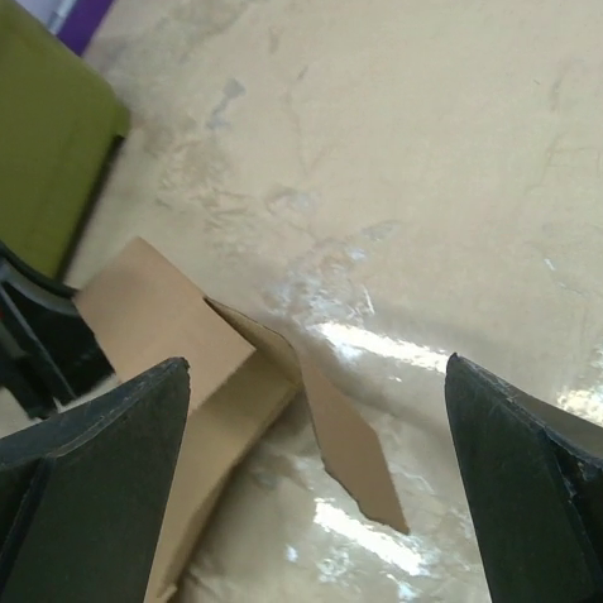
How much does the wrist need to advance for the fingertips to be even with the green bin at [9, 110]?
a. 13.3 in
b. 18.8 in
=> a
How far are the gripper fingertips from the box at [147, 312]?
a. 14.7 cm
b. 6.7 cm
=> a
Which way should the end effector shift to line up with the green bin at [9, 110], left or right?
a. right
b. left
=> b
